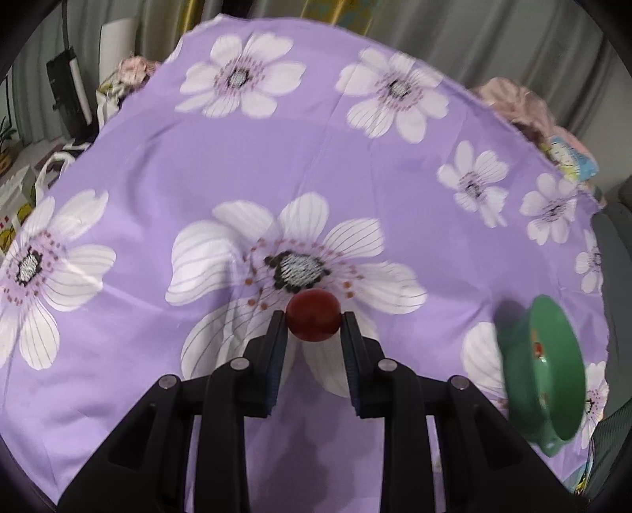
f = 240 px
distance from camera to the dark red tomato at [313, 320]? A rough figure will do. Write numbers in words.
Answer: One hundred thirteen millimetres.
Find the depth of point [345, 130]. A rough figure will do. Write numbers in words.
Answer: Four hundred twelve millimetres.
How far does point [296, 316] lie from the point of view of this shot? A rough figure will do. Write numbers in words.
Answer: One hundred fourteen millimetres.
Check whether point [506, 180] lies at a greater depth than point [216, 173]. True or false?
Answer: True.
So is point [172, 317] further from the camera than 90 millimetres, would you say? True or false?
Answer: True.
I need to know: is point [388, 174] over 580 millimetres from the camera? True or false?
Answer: False.
